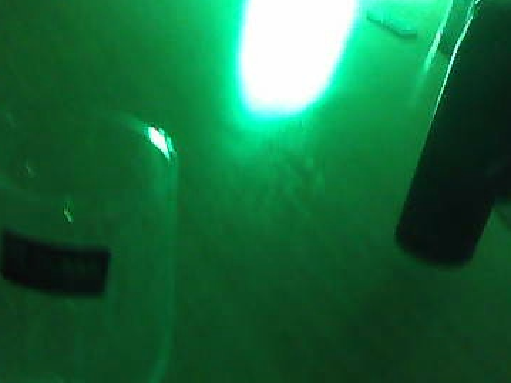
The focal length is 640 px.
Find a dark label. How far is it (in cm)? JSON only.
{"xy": [73, 271], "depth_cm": 17.7}
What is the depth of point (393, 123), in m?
0.791
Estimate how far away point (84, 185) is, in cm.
21.0
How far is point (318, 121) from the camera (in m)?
0.751
